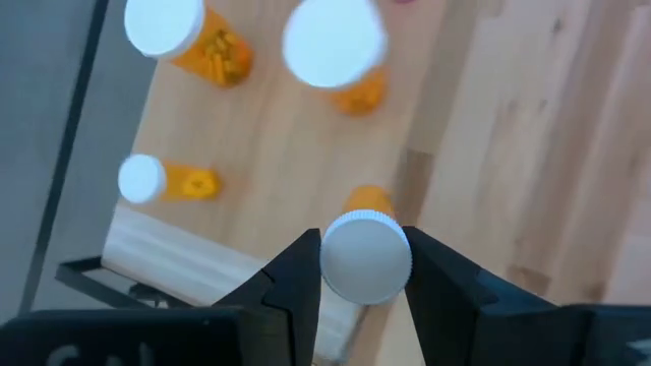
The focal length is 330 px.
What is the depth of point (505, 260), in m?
0.318
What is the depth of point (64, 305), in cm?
148.2
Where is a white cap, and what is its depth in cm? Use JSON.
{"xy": [364, 259], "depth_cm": 9.0}
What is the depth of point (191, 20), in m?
0.168
